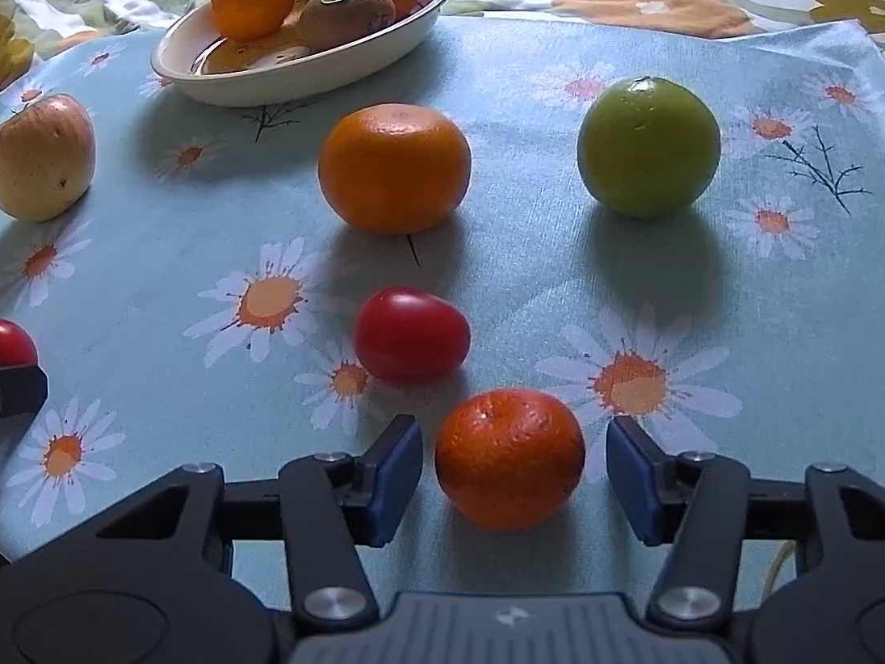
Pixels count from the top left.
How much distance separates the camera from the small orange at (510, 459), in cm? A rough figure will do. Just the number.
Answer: 12
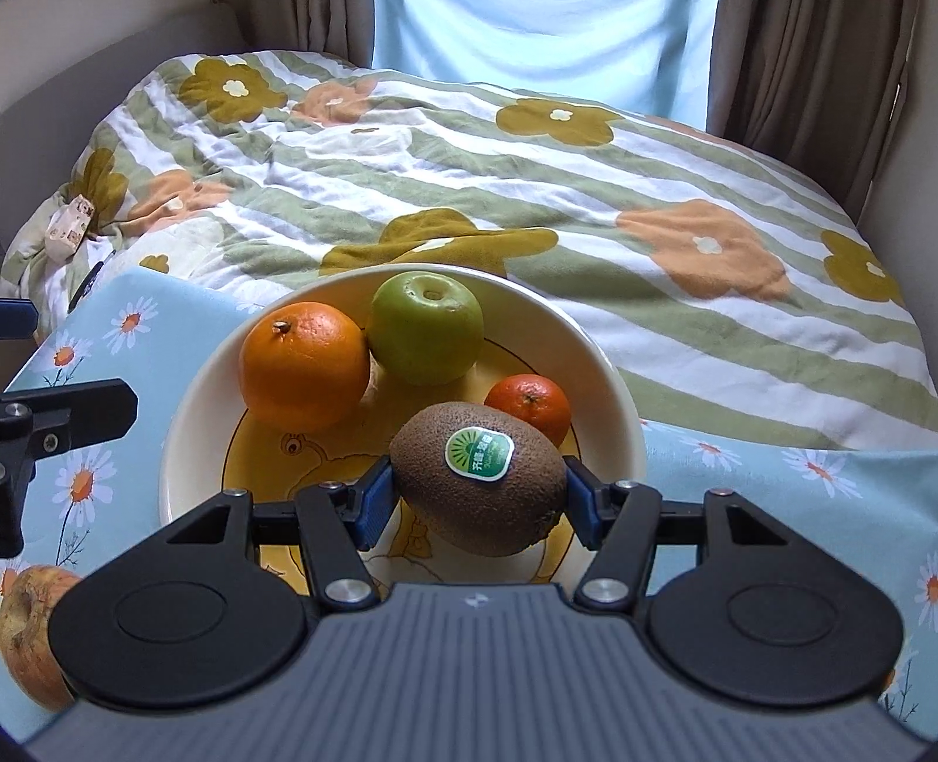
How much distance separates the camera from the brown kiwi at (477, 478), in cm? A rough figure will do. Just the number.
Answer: 11
